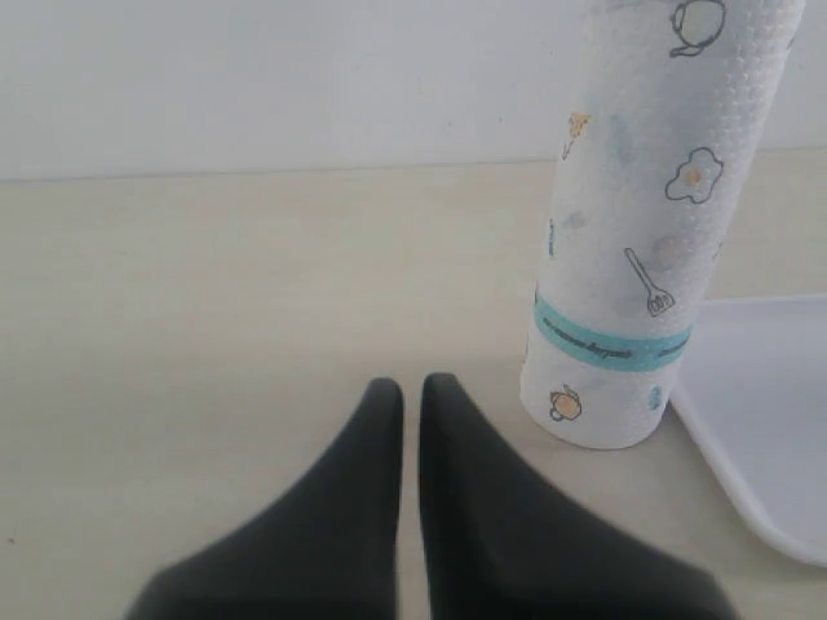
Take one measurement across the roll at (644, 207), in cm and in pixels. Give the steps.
True size ≈ 7.5 cm
Edges: (556, 178), (724, 234)
Size in the image = √((724 - 556)² + (234 - 178)²) = 177 px
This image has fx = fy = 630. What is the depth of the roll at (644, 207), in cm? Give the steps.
Distance = focal length × true size / size in the image = 630 × 7.5 / 177 = 26.7 cm
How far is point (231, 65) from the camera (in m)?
0.590
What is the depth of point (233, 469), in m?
0.333
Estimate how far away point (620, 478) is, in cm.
32.5
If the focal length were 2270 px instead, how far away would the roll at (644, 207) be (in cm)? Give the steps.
Distance = focal length × true size / size in the image = 2270 × 7.5 / 177 = 96.2 cm
